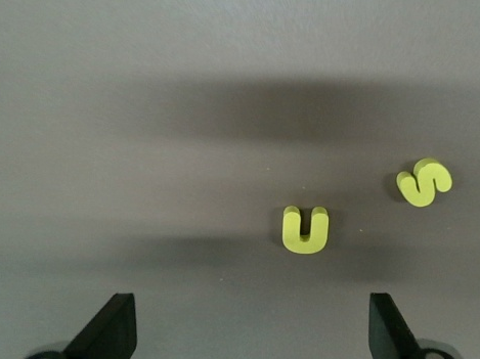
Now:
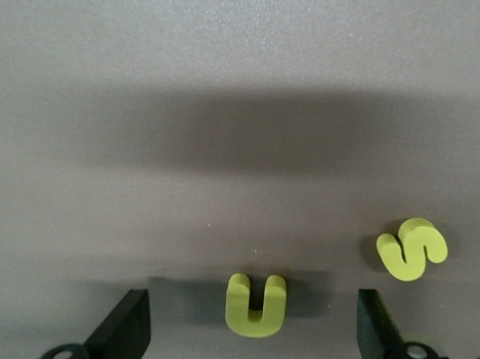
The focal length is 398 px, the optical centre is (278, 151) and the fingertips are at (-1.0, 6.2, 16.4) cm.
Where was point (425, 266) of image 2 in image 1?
[434, 194]
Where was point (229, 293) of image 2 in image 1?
[285, 220]
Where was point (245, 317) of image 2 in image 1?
[298, 238]
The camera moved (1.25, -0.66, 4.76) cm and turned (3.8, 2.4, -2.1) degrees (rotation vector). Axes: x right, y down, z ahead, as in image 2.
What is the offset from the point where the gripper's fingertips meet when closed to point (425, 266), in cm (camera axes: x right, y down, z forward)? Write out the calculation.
In image 1: (434, 194)
Lens distortion: small
Without the rotation = (434, 194) rotated by (-3.8, -2.4, 2.1) degrees = (414, 225)
Parallax in y = 225 - 266 = -41 px
Pixels from centre = 225 - 151 = 74 px
Depth = (focal length * move down - pixels from centre * move ahead) / parallax = (398 * (-0.66) - 74 * 4.76) / (-41) = (-262.68 - 352.24) / (-41) = -614.92 / (-41) = 15.0 cm
Right of the camera = (x - centre x) * depth / focal length = (425 - 278) * 15.0 / 398 = 5.5 cm
Down from the camera = (y - centre y) * depth / focal length = (266 - 151) * 15.0 / 398 = 4.3 cm
Offset = (right, down, depth) - fingertips = (5.5, 4.3, 15.0) - (-1.0, 6.2, 16.4) = (6.5, -1.9, -1.4) cm
Between the fingers? no
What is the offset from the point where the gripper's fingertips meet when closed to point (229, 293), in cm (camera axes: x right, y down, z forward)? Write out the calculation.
In image 1: (285, 220)
Lens distortion: small
Without the rotation = (285, 220) rotated by (-3.8, -2.4, 2.1) degrees = (265, 247)
Parallax in y = 247 - 293 = -46 px
Pixels from centre = 247 - 151 = 96 px
Depth = (focal length * move down - pixels from centre * move ahead) / parallax = (398 * (-0.66) - 96 * 4.76) / (-46) = (-262.68 - 456.96) / (-46) = -719.64 / (-46) = 15.6 cm
Right of the camera = (x - centre x) * depth / focal length = (229 - 278) * 15.6 / 398 = -1.9 cm
Down from the camera = (y - centre y) * depth / focal length = (293 - 151) * 15.6 / 398 = 5.6 cm
Offset = (right, down, depth) - fingertips = (-1.9, 5.6, 15.6) - (-1.0, 6.2, 16.4) = (-0.9, -0.6, -0.8) cm
Between the fingers? yes
